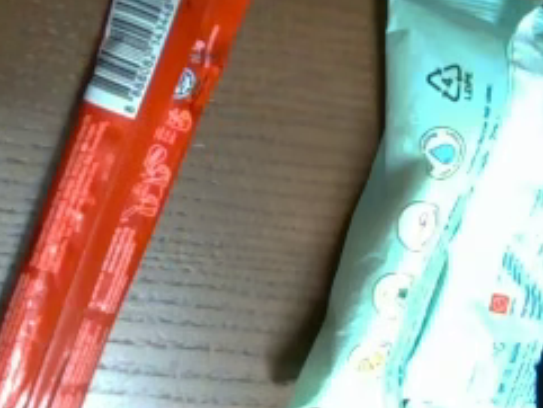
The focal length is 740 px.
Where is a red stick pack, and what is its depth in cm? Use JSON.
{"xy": [174, 16], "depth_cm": 18.0}
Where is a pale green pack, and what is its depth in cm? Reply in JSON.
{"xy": [517, 80], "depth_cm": 18.4}
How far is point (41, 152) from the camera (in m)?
0.186
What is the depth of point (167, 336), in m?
0.202
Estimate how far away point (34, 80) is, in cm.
18.2
